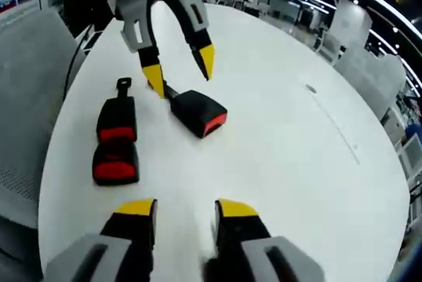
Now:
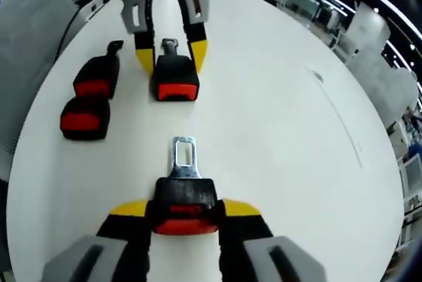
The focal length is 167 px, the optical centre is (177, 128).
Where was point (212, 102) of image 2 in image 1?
[227, 134]
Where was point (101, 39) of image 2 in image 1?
[107, 76]
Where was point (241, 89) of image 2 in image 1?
[248, 118]
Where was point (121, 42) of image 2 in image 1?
[130, 80]
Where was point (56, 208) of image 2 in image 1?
hidden
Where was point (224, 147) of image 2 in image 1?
[243, 174]
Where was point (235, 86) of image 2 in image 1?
[243, 115]
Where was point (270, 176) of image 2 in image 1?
[283, 191]
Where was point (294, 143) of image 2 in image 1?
[299, 158]
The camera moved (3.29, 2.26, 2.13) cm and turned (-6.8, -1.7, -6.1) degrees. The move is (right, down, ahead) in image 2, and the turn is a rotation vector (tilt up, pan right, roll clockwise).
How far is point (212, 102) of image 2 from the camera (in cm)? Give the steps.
Same point in image 1: (227, 134)
Lens distortion: small
Without the rotation = (227, 134) rotated by (6.8, 1.7, 6.1) degrees = (233, 120)
Shift in x = 233 − 212 = 21 px
Pixels from centre = 233 − 177 = 56 px
Depth = (focal length × move right − pixels from centre × move ahead) / shift = (167 × 3.29 − 56 × 2.13) / 21 = (549.43 − 119.28) / 21 = 430.15 / 21 = 20.5 cm
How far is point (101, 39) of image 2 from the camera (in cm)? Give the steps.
Same point in image 1: (107, 76)
Lens distortion: too large to triangulate
Depth ≈ 28.6 cm
